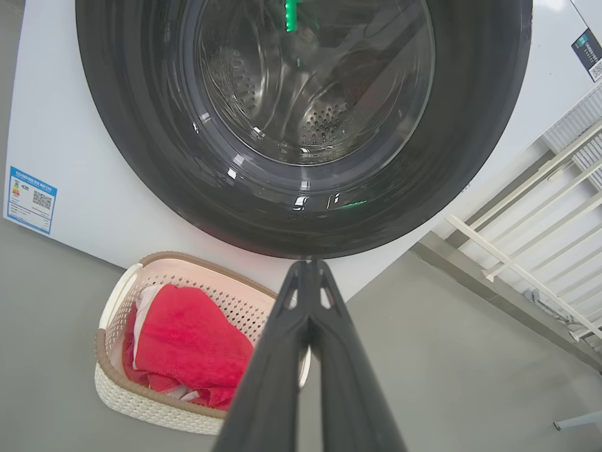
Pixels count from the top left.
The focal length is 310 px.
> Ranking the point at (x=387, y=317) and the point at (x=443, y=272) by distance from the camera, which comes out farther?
The more distant is the point at (x=443, y=272).
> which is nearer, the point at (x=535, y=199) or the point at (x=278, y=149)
The point at (x=278, y=149) is the nearer one.
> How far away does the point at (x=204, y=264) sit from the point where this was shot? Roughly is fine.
Estimated at 54 centimeters.
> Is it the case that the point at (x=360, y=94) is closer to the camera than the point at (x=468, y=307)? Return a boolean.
True
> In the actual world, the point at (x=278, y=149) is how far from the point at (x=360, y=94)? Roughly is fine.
14 centimeters
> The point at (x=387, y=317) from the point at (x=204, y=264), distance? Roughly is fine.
I'd say 73 centimeters.
